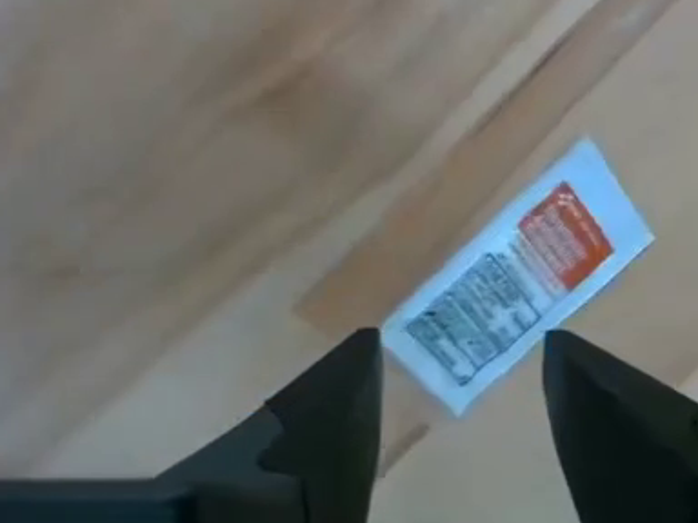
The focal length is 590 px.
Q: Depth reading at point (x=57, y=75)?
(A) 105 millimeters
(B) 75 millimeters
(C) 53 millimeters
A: (A) 105 millimeters
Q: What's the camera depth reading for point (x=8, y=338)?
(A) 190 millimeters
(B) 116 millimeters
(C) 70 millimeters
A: (B) 116 millimeters
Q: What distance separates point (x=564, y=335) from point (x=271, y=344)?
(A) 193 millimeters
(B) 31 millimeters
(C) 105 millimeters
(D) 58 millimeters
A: (D) 58 millimeters
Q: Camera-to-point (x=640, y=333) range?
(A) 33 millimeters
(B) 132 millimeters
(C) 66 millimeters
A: (B) 132 millimeters
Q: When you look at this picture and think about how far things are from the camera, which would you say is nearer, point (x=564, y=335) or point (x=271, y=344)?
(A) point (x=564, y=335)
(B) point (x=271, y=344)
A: (A) point (x=564, y=335)
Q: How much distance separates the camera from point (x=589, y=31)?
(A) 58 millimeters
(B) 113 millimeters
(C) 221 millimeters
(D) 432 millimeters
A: (B) 113 millimeters
